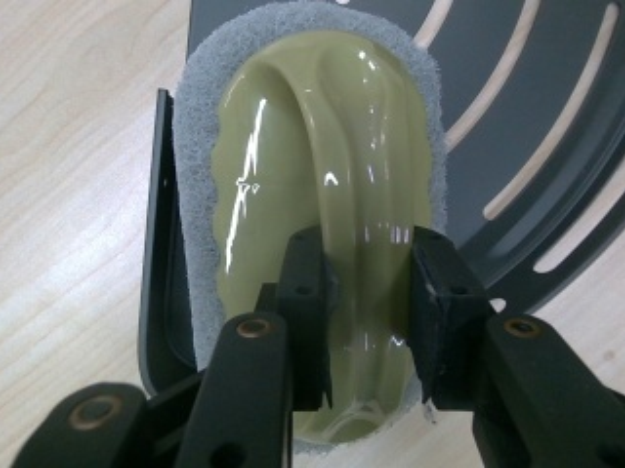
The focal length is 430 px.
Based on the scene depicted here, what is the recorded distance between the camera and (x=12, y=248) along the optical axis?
7.33 inches

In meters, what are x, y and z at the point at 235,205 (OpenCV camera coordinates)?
(-0.019, -0.007, 0.107)

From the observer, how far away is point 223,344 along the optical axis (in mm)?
67

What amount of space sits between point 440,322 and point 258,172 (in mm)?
56

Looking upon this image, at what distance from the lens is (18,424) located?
0.198m

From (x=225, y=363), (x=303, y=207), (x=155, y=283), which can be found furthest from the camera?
(x=155, y=283)

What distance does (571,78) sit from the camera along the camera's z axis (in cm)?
19.7

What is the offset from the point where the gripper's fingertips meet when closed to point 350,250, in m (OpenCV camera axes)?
(-0.004, -0.004, -0.019)

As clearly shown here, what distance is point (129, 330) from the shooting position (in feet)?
0.645

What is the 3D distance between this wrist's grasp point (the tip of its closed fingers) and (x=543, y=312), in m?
0.153

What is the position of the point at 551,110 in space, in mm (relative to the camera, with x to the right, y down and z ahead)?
(114, -59, 198)

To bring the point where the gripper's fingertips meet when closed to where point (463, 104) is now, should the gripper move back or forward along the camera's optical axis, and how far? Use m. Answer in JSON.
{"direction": "forward", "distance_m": 0.082}

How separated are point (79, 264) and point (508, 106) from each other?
0.209 m

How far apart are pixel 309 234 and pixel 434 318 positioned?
3.5 cm

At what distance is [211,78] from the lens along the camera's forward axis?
0.109 m

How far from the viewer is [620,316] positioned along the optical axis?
0.222m

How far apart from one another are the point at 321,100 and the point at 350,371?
0.062 m

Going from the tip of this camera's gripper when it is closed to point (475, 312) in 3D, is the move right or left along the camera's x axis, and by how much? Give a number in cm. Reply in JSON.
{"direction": "right", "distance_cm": 1.7}

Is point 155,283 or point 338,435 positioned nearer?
point 338,435

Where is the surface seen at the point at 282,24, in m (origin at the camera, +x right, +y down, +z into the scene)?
(-0.008, -0.054, 0.110)

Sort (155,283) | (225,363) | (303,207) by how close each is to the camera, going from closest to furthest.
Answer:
(225,363) < (303,207) < (155,283)

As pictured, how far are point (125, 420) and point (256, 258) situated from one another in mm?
58

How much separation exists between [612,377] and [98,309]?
0.268 m

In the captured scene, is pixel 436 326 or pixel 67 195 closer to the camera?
pixel 436 326

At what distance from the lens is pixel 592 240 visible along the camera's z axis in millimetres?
177

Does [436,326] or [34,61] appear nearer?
[436,326]

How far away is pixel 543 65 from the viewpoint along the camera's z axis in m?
0.195
